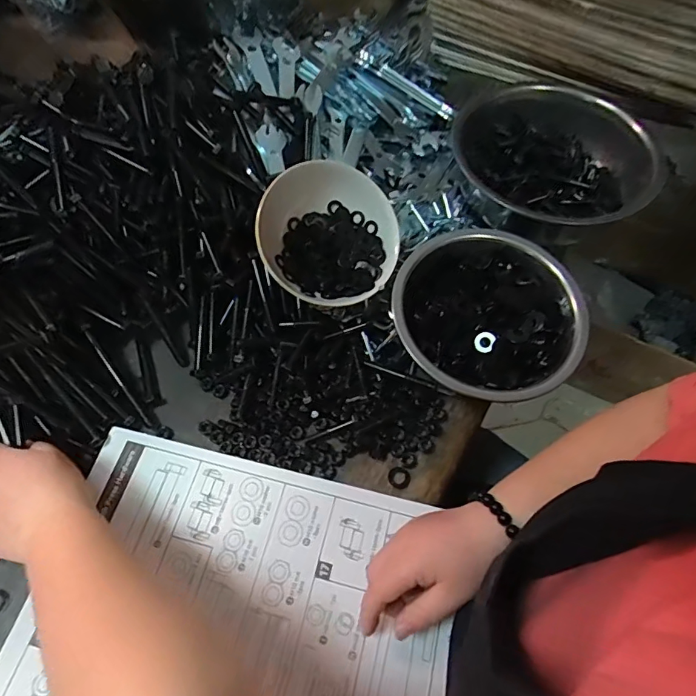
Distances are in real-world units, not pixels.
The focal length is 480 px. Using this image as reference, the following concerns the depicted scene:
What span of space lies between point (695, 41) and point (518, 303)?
1.281 ft

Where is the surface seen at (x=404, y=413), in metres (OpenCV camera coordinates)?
(0.053, 0.062, 0.454)

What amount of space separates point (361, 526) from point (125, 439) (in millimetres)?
227

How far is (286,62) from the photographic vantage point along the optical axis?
1.943 feet

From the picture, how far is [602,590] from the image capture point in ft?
0.84

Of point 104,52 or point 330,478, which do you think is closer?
point 330,478

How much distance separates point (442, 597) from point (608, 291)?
3.128ft

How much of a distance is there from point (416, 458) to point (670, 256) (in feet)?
3.62

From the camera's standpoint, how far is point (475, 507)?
365 mm

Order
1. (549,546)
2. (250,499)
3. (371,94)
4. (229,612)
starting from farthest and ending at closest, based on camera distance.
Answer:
(371,94) > (250,499) > (229,612) > (549,546)

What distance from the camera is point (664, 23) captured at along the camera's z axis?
0.56 m

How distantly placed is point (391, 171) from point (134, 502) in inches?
18.44

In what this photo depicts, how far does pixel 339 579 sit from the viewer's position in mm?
391

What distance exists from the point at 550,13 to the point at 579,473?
58.7 cm

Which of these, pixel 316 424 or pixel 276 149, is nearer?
pixel 316 424

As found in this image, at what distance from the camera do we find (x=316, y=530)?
1.337ft

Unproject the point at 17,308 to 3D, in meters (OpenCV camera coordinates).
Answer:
(-0.292, -0.035, 0.427)

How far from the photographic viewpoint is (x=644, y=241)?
1.16 m

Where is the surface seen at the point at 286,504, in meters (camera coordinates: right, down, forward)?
(-0.053, 0.134, 0.417)

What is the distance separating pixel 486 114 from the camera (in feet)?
1.94

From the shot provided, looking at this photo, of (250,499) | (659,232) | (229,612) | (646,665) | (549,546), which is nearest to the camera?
(646,665)

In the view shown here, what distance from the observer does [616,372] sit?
1163 mm

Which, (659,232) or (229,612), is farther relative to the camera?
(659,232)
